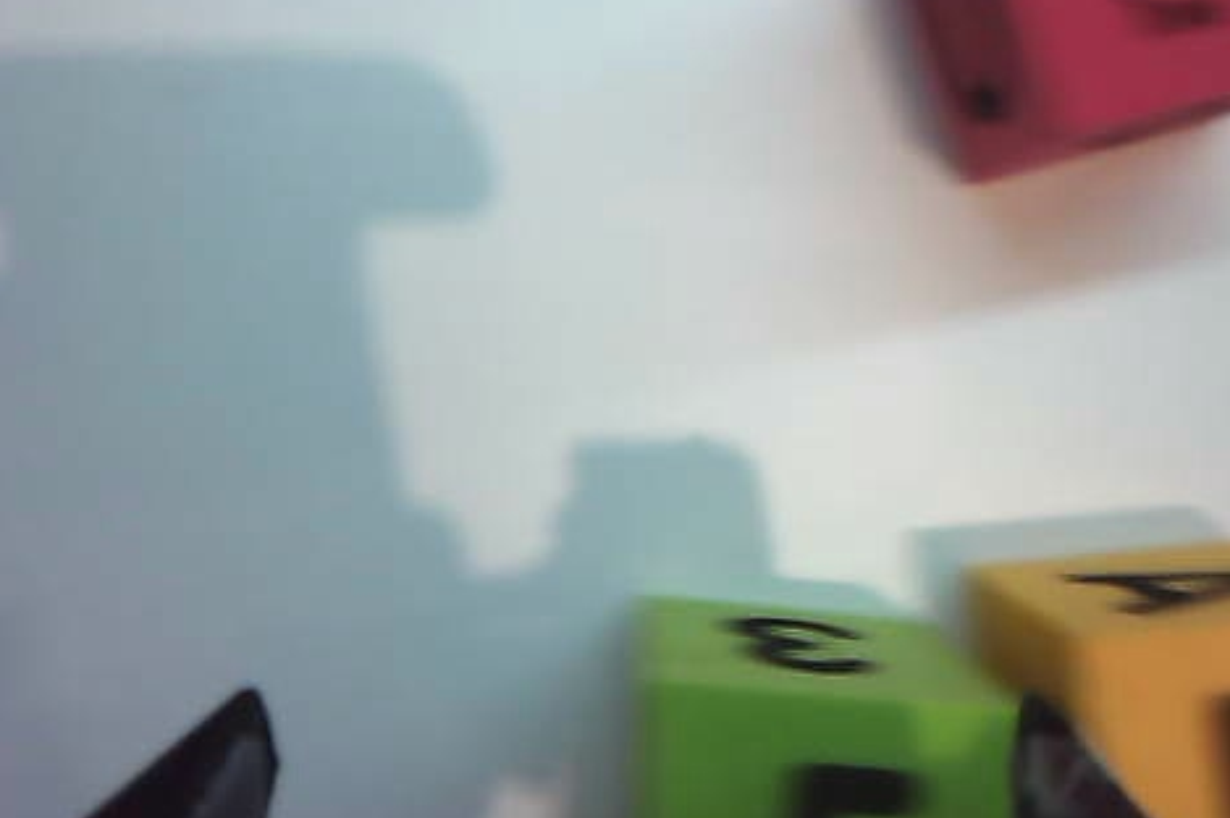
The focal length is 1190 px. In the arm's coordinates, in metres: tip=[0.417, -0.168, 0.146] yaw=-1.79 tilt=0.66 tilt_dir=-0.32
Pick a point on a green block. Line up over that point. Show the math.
Green block: at (814, 745)
Going straight down, the gripper lands at: (642, 581)
Offset right in the image ≈ 0.023 m
Offset up in the image ≈ -0.014 m
Image right, in the arm's axes = (cos(yaw), sin(yaw)) = (cos(-1.79), sin(-1.79)) = (-0.217, -0.976)
Image up, in the arm's axes = (-sin(yaw), cos(yaw)) = (0.976, -0.217)
Move = offset right · image right + offset up · image up = 0.023 · (-0.217, -0.976) + (-0.014) · (0.976, -0.217) = (-0.019, -0.019) m
Goal = tip + move = (0.417, -0.168) + (-0.019, -0.019) = (0.398, -0.187) m
Distance to move = √((-0.019)² + (-0.019)²) = 0.027 m
Lined up already (within 0.02 m)? 0.027 ≥ 0.02, so no
